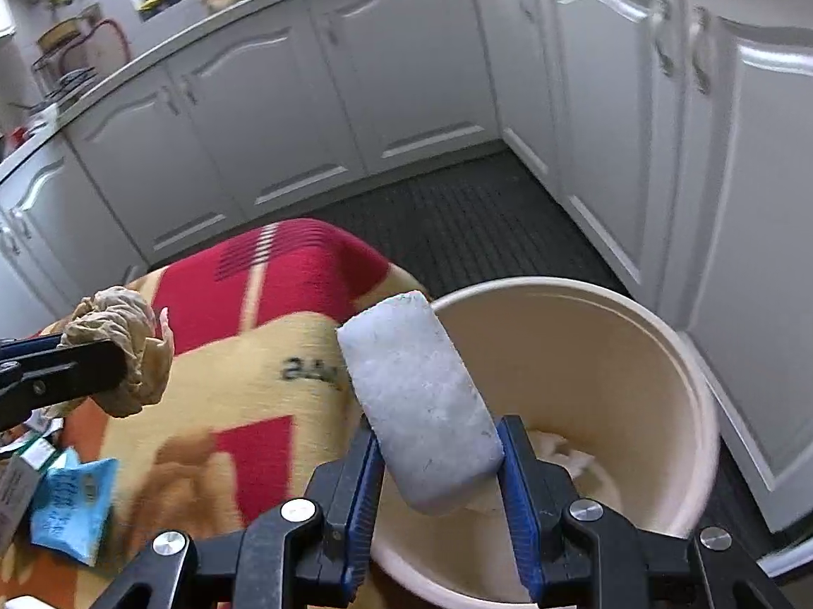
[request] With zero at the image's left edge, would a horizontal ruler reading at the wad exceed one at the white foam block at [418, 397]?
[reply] no
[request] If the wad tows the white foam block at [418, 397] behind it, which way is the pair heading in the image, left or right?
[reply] left
